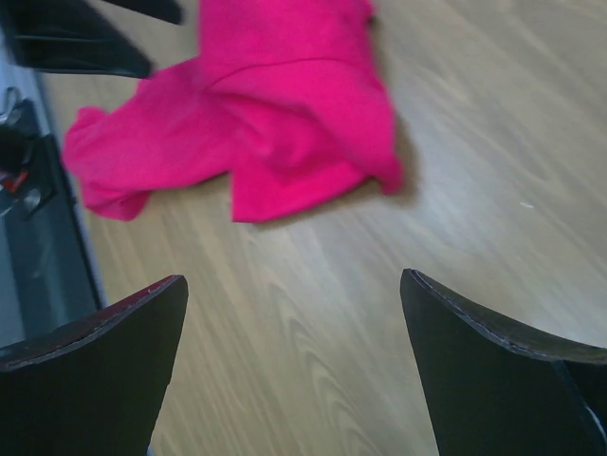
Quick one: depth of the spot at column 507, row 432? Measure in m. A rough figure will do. It's about 0.07 m away.
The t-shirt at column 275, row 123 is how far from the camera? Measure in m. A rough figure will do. Estimated at 0.28 m.
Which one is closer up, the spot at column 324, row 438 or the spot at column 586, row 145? That would be the spot at column 586, row 145.
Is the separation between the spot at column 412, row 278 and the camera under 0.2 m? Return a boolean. True
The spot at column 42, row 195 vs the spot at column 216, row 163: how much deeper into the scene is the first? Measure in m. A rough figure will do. The spot at column 42, row 195 sits 0.15 m further back.
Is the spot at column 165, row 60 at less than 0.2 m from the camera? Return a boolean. False
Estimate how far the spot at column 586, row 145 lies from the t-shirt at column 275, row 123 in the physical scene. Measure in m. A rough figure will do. Approximately 0.21 m.
